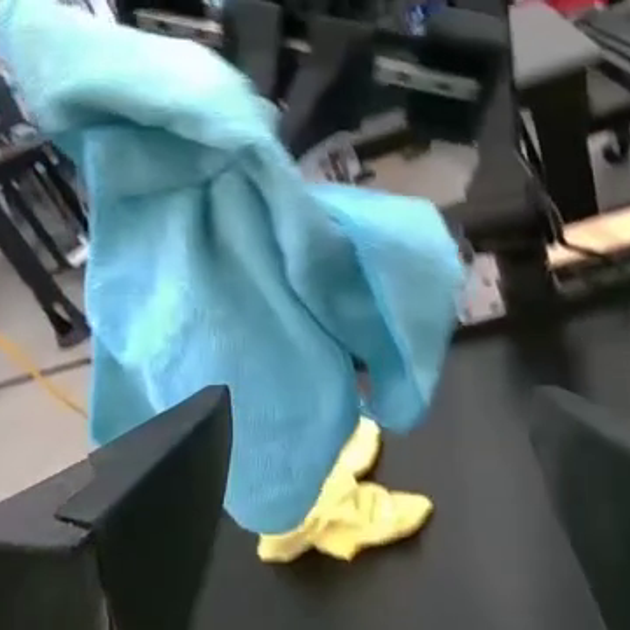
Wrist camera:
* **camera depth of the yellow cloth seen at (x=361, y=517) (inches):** 18.4
